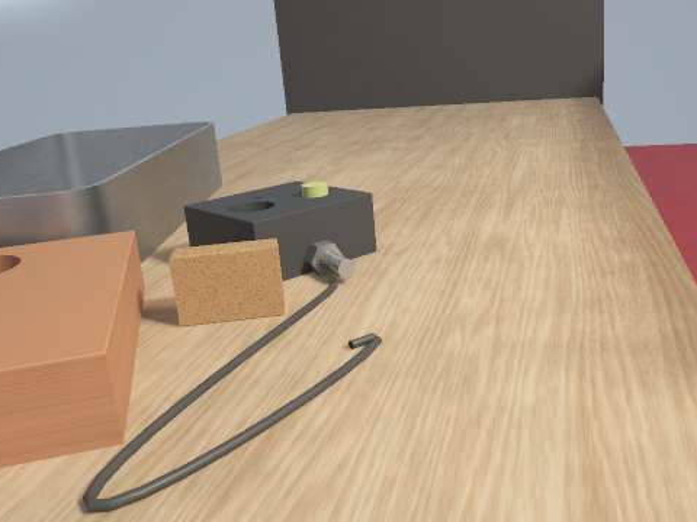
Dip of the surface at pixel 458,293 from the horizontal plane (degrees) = 0 degrees
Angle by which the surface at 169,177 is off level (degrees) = 90 degrees
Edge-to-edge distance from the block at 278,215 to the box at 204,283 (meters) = 0.033m
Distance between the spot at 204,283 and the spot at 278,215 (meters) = 0.076m
